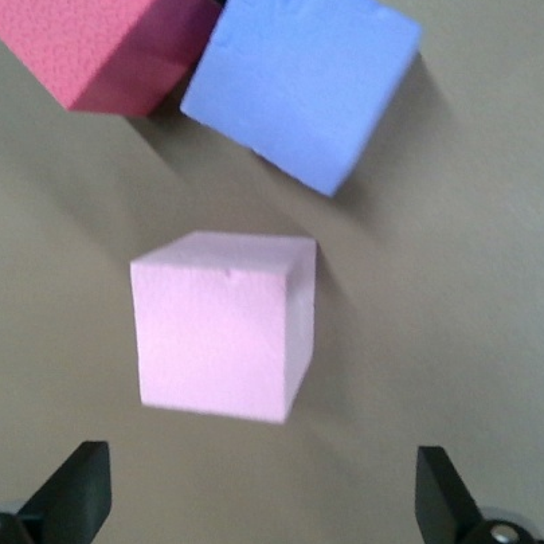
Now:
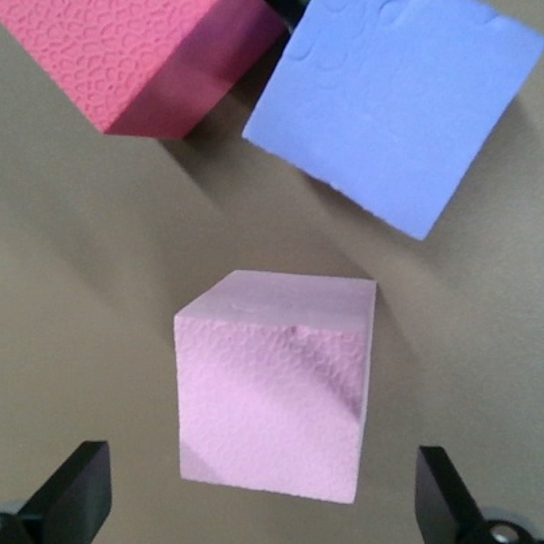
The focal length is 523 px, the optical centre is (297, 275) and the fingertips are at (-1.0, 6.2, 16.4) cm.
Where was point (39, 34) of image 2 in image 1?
[12, 26]
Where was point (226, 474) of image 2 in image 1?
[178, 399]
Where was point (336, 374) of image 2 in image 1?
[263, 311]
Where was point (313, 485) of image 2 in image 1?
[250, 407]
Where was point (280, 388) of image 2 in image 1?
[218, 324]
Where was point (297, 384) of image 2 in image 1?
[232, 320]
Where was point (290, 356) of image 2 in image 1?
[226, 296]
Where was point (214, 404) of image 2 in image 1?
[166, 339]
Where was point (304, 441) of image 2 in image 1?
[240, 369]
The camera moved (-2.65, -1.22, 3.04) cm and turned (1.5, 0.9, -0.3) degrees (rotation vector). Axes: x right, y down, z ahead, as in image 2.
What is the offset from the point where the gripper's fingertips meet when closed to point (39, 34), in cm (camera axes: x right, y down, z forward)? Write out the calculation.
In image 1: (12, 26)
Lens distortion: small
Without the rotation = (12, 26) rotated by (-1.5, -0.9, 0.3) degrees = (6, 39)
Parallax in x = 6 - 39 = -33 px
Pixels from centre = 6 - 297 = -291 px
Depth = (focal length * move right - pixels from centre * move ahead) / parallax = (523 * (-2.65) - (-291) * 3.04) / (-33) = (-1385.95 - (-884.64)) / (-33) = -501.31 / (-33) = 15.2 cm
Right of the camera: about -7.6 cm
Down from the camera: about -7.2 cm
Offset = (right, down, depth) - fingertips = (-7.6, -7.2, 15.2) - (-1.0, 6.2, 16.4) = (-6.6, -13.4, -1.2) cm
Is that point where the fingertips would close? no
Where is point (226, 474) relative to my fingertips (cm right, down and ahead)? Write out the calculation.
In image 1: (178, 399)
Lens distortion: small
Without the rotation = (178, 399) rotated by (-1.5, -0.9, 0.3) degrees = (168, 413)
Parallax in y = 413 - 474 = -61 px
Pixels from centre = 413 - 275 = 138 px
Depth = (focal length * move down - pixels from centre * move ahead) / parallax = (523 * (-1.22) - 138 * 3.04) / (-61) = (-638.06 - 419.52) / (-61) = -1057.58 / (-61) = 17.3 cm
Right of the camera = (x - centre x) * depth / focal length = (226 - 297) * 17.3 / 523 = -2.3 cm
Down from the camera = (y - centre y) * depth / focal length = (474 - 275) * 17.3 / 523 = 6.6 cm
Offset = (right, down, depth) - fingertips = (-2.3, 6.6, 17.3) - (-1.0, 6.2, 16.4) = (-1.3, 0.4, 0.9) cm
Is that point where the fingertips would close? maybe
